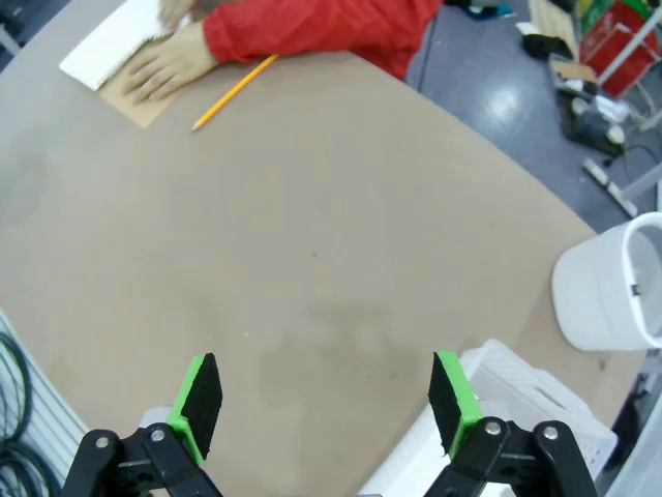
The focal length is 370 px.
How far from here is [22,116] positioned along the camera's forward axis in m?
0.451

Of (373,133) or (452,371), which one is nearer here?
(452,371)

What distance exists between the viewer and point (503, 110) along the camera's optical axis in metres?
1.459

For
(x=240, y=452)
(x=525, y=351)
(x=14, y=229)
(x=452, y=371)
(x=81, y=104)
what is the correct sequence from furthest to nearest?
(x=81, y=104), (x=14, y=229), (x=525, y=351), (x=240, y=452), (x=452, y=371)

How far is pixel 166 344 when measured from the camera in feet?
1.250

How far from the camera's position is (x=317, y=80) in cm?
45.5

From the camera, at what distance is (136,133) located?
0.437 metres

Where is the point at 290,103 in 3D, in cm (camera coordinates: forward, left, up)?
(44.6, 5.2, 19.3)

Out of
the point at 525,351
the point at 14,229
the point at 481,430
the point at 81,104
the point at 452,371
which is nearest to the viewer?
the point at 481,430

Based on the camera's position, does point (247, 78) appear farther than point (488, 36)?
No

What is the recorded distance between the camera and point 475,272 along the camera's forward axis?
15.83 inches

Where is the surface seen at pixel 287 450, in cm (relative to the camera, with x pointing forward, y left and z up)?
(35.9, 4.7, -20.4)

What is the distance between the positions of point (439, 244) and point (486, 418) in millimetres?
331

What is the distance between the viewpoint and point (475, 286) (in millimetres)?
399

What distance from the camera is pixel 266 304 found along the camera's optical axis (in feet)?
1.287

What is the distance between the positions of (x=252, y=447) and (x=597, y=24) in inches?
90.56

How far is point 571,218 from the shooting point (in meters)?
0.419

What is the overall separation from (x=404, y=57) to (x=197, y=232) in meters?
0.557

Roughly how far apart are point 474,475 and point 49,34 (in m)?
0.876

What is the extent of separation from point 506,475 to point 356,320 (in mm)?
307

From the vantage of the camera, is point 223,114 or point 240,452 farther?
point 223,114

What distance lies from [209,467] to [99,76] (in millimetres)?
566

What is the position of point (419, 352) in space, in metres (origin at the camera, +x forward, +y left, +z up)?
(0.383, -0.093, -0.101)
